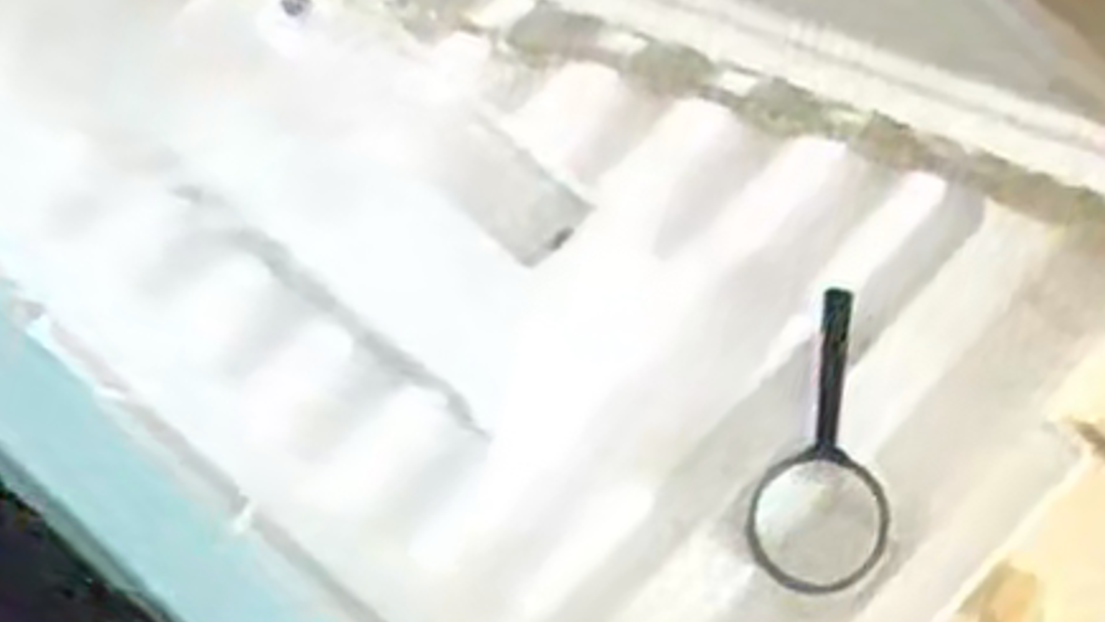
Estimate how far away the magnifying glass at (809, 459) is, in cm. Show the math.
Edge pixels: (851, 290), (753, 563)
Actual size ≈ 8.8 cm
Apparent size = √((851 - 753)² + (563 - 290)²) = 290 px
Focal length ≈ 1860 px
Depth = focal length · actual size / apparent size = 1860 · 8.8 / 290 = 56.4 cm
